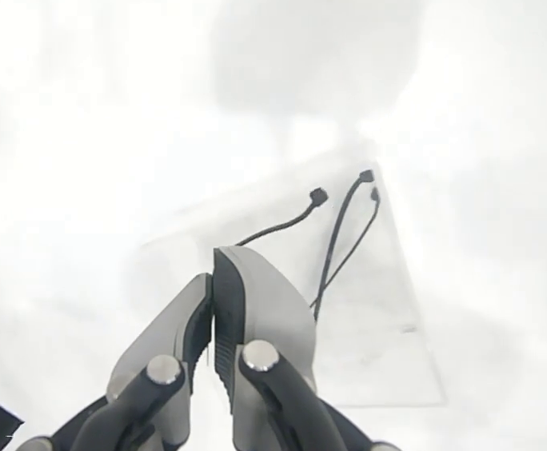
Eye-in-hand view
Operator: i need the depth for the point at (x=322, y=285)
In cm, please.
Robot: 17.2
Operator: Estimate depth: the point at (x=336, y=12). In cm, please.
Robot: 13.6
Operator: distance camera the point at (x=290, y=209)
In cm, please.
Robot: 16.3
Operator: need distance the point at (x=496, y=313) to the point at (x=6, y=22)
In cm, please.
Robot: 24.9
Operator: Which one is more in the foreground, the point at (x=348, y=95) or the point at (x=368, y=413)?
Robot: point at (x=348, y=95)
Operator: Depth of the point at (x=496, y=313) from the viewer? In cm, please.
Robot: 16.0
